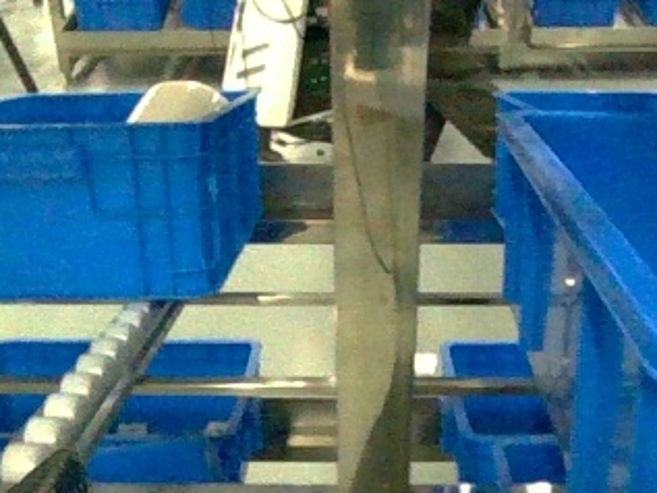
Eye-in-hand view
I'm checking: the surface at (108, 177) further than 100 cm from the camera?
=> No.
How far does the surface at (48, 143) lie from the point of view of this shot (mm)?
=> 730 mm.
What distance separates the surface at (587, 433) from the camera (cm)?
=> 41.7 cm.
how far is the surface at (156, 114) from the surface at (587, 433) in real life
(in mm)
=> 753 mm.
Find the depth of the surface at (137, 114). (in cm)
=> 103.9 cm.
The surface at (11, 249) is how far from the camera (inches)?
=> 30.3 in.
